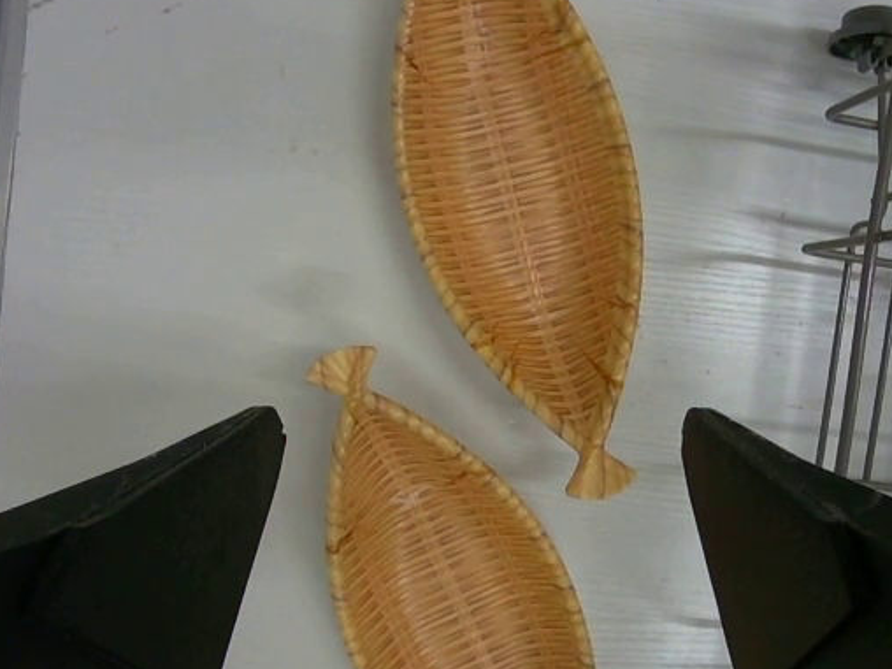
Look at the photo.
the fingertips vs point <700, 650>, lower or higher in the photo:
higher
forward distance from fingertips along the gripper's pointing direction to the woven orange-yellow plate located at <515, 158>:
20 centimetres
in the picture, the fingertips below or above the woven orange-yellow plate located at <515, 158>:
below
